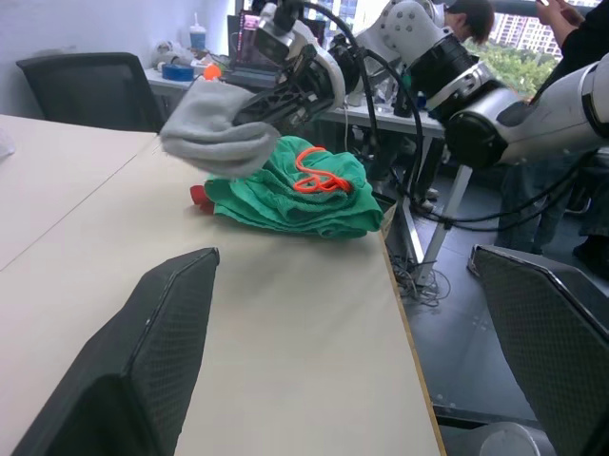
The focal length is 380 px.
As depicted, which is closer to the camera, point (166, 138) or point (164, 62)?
point (166, 138)

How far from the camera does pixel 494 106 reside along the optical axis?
355 millimetres

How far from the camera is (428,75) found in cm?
37.6

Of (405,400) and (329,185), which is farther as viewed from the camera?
(329,185)

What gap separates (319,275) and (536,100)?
0.891ft

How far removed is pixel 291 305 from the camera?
36.4 cm

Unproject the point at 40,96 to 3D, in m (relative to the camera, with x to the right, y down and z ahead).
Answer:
(-0.624, -0.319, 0.889)

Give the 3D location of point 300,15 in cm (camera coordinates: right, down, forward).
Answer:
(-0.1, -20.2, 35.0)

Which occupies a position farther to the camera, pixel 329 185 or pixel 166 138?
pixel 329 185

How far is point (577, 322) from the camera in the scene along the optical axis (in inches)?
2.52

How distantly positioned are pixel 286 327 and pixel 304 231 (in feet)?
0.51

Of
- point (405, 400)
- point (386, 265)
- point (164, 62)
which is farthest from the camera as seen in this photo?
point (164, 62)

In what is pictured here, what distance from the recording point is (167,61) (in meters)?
1.44

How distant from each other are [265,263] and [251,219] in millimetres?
74

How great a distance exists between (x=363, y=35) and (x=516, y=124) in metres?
0.17

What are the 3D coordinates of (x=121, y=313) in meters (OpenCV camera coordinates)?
(-0.032, 0.015, 0.067)

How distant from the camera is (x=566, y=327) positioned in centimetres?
6.6

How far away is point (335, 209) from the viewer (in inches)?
18.75

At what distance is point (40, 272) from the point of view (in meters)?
0.36

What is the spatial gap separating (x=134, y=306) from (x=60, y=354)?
0.28 meters

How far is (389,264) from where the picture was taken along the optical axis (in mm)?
446

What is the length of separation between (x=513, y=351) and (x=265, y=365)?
24.4 cm

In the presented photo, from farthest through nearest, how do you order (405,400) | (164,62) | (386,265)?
(164,62)
(386,265)
(405,400)
